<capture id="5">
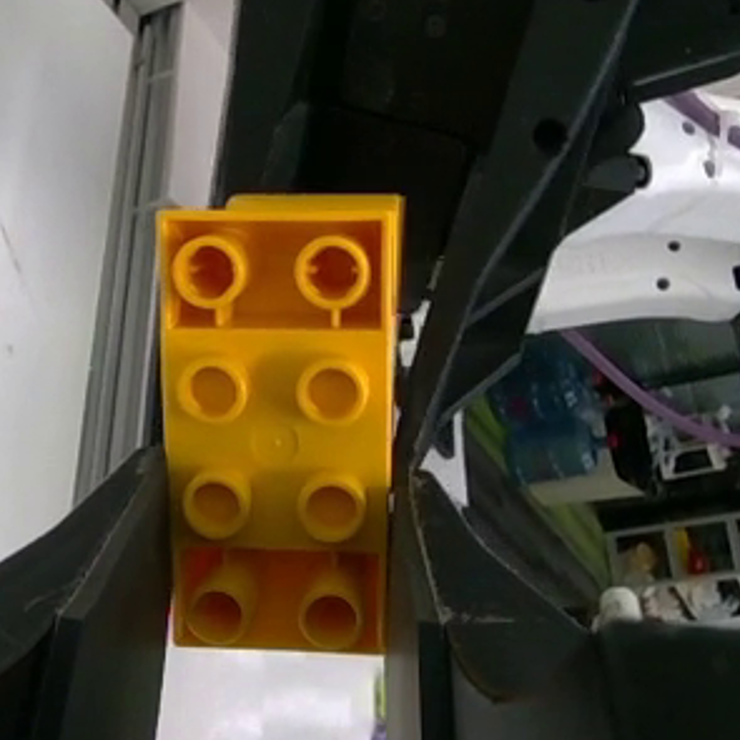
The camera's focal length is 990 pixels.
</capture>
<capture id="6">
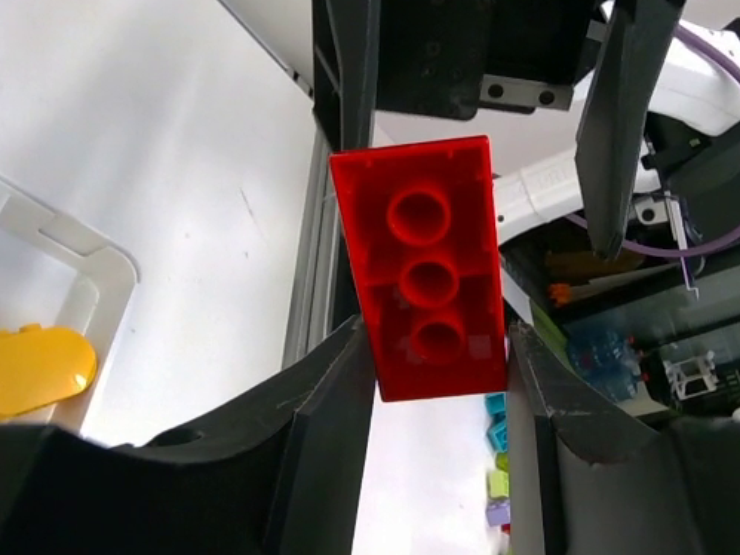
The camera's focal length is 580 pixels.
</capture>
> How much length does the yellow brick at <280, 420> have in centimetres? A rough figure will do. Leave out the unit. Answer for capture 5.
6
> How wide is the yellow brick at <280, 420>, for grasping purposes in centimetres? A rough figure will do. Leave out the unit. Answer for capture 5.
3
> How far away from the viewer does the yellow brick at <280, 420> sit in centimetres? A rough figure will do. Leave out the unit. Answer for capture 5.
13
